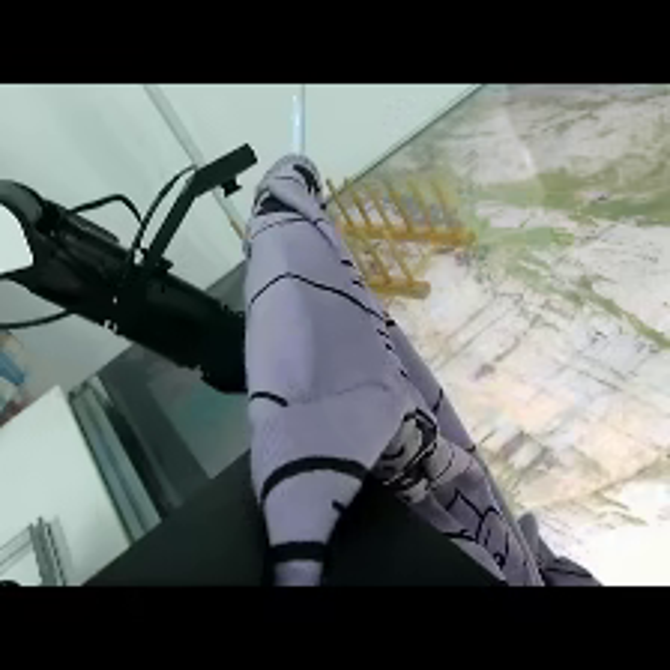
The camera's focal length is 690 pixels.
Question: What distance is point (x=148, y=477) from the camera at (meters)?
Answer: 0.830 meters.

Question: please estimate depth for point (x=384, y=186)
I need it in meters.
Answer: Estimated at 1.121 meters.

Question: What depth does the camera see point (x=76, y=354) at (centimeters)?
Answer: 119.7 centimeters from the camera.

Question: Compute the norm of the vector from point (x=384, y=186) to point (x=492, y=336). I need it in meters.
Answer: Close to 0.477 meters.

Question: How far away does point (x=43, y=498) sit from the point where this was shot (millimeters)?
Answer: That's 896 millimeters.

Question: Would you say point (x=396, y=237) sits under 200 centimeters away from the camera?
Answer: Yes

